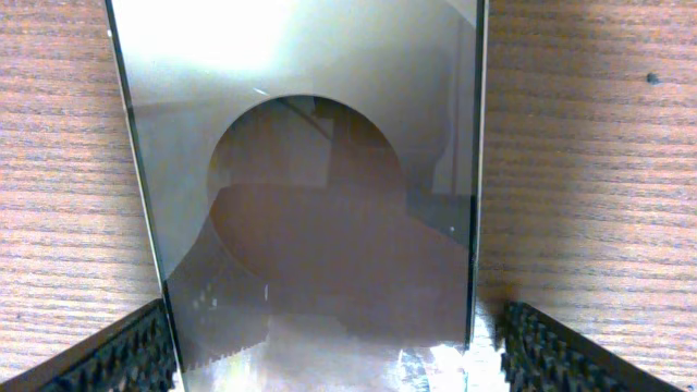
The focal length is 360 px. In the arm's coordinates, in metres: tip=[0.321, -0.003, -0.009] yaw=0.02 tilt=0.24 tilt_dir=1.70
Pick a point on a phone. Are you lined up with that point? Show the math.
Phone: at (303, 101)
Going straight down, the gripper lands at: (347, 321)
Offset right in the picture ≈ -0.010 m
Offset up in the picture ≈ 0.056 m
Picture right, in the arm's axes = (cos(yaw), sin(yaw)) = (cos(0.02), sin(0.02)) = (1.000, 0.020)
Picture up, in the arm's axes = (-sin(yaw), cos(yaw)) = (-0.020, 1.000)
Move = offset right * picture right + offset up * picture up = -0.010 * (1.000, 0.020) + 0.056 * (-0.020, 1.000) = (-0.011, 0.056) m
Target = tip + move = (0.321, -0.003) + (-0.011, 0.056) = (0.310, 0.053) m
Length of the move = sqrt((-0.011)^2 + 0.056^2) = 0.057 m
Lined up (within 0.02 m)? 0.057 >= 0.02, so no
